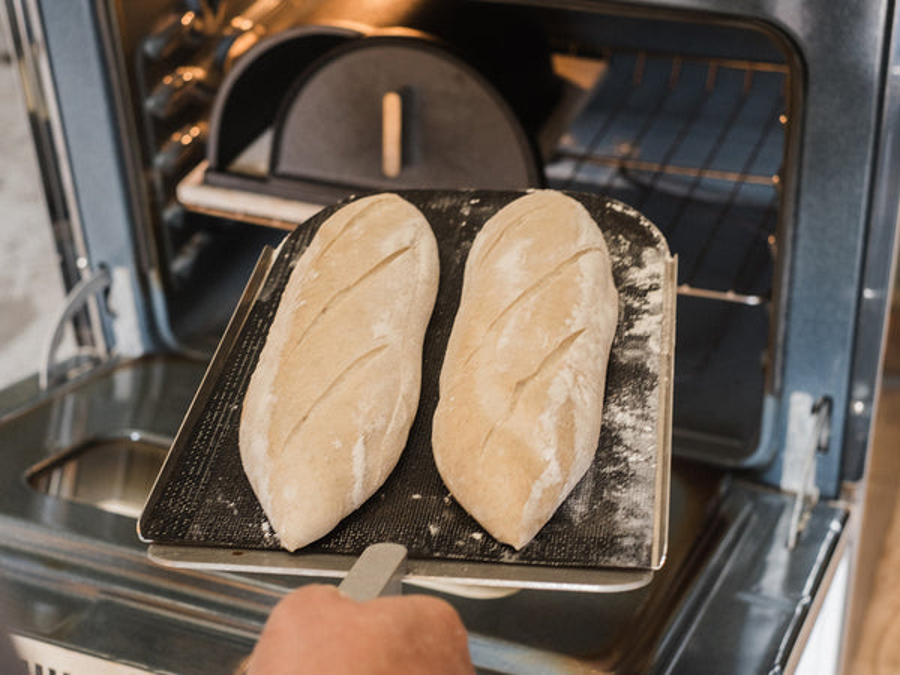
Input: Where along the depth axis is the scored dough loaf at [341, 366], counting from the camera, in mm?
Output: 889 millimetres
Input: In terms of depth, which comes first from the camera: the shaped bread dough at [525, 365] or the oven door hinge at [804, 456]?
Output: the shaped bread dough
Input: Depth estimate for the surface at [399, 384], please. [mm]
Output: 892 millimetres
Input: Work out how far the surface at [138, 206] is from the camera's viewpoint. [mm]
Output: 1258 millimetres
